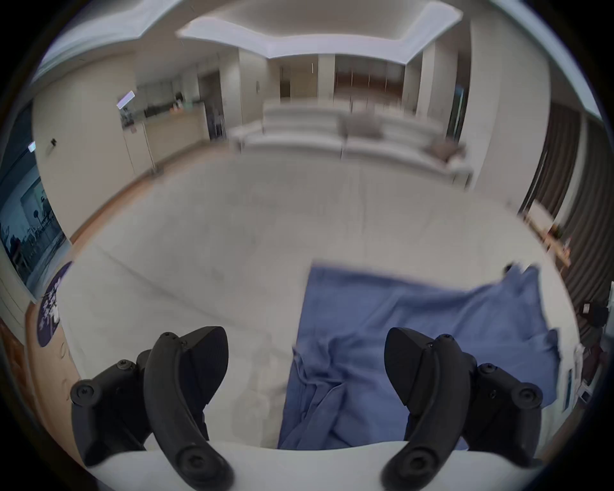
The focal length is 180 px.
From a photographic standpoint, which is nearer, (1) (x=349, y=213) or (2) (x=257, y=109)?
(1) (x=349, y=213)

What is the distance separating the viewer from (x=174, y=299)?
0.253 metres

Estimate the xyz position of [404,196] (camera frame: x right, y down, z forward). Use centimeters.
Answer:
(33.1, -17.2, 55.2)

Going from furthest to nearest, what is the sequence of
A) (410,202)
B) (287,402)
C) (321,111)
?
(321,111) > (410,202) > (287,402)

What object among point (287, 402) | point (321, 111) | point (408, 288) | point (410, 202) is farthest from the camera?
point (321, 111)

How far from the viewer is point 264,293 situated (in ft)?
0.907

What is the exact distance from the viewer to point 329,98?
4112mm

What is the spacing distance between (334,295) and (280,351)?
4.67 inches

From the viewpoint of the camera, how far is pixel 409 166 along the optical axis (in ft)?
4.664

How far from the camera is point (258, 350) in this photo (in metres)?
0.211

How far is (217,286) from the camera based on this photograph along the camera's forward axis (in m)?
0.280

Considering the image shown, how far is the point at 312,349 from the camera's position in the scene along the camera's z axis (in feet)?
0.707

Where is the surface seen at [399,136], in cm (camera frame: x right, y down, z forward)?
(107.3, -127.0, 168.8)

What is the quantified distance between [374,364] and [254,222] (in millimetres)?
366

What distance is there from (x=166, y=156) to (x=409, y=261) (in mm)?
4068

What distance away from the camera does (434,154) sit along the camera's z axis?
1.464 m

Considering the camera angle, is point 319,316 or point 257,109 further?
point 257,109

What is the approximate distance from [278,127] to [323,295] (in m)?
2.444

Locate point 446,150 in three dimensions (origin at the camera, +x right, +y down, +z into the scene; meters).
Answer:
(1.458, -1.006, 1.361)

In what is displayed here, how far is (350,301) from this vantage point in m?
0.269

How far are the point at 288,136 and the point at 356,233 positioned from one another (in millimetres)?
2069

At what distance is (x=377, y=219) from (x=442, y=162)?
172.5 cm

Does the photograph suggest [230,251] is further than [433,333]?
Yes
